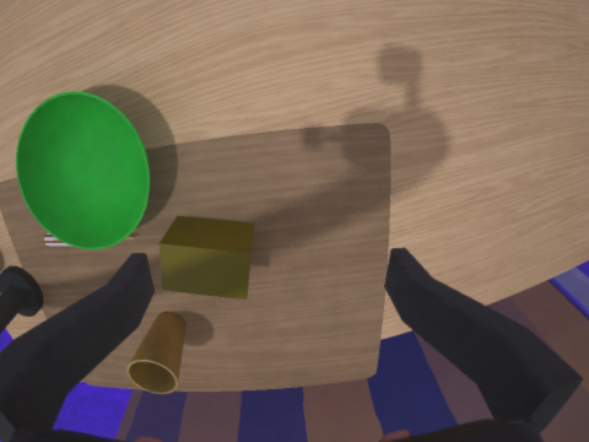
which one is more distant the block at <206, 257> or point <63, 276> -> Point <63, 276> is deeper.
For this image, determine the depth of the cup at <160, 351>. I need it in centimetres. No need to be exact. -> 35 cm from the camera.
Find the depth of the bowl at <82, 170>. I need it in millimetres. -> It's 340 mm away.
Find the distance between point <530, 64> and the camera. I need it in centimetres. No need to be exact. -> I'd say 32 cm.
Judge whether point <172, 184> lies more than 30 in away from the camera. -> No
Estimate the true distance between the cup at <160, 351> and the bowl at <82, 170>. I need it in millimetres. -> Estimated: 238 mm.
